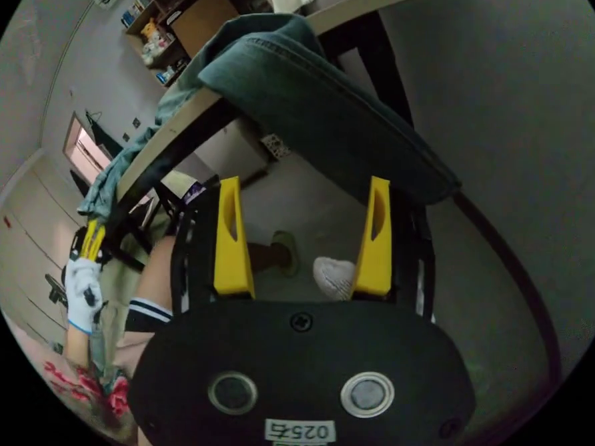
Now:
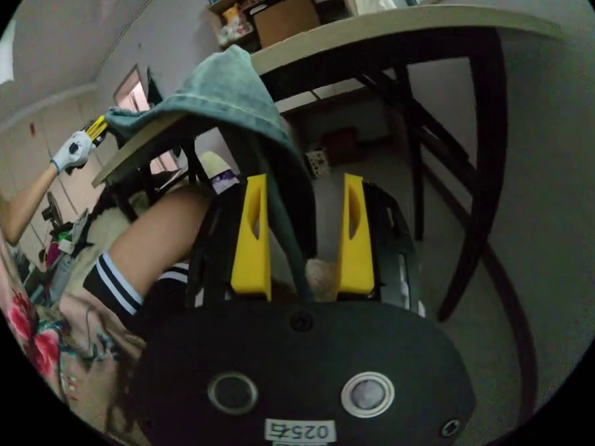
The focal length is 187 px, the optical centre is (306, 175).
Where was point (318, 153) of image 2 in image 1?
[272, 136]
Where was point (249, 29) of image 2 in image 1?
[170, 39]
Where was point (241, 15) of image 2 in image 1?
[158, 28]
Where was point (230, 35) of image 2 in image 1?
[154, 52]
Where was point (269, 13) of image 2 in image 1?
[186, 17]
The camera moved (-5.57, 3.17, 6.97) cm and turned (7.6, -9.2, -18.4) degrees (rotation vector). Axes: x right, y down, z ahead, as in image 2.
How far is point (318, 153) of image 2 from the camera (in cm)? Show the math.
Same point in image 1: (272, 136)
Lens distortion: small
Without the rotation = (272, 136) rotated by (-7.6, 9.2, 18.4) degrees = (312, 158)
Disparity in x = 312 - 318 = -6 px, too small to triangulate
Estimated depth: about 165.2 cm
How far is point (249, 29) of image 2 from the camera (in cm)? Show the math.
Same point in image 1: (170, 39)
Lens distortion: too large to triangulate
Estimated depth: about 131.8 cm
